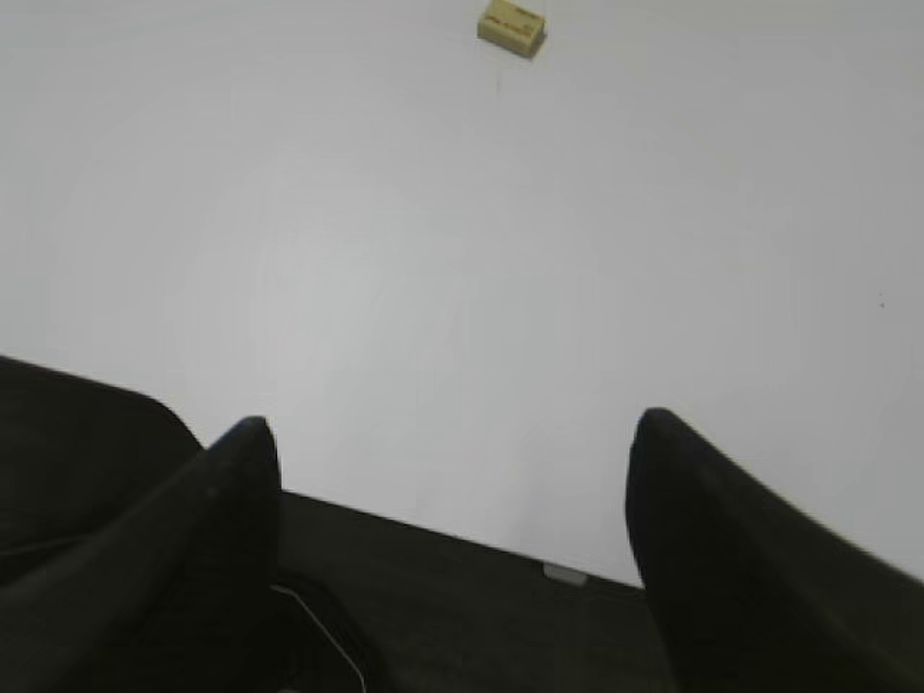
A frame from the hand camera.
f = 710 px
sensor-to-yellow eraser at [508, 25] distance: 37.9 cm
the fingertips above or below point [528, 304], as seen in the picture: below
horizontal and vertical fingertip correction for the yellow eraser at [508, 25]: 3.3 cm right; 5.9 cm up
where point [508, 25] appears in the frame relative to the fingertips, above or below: above
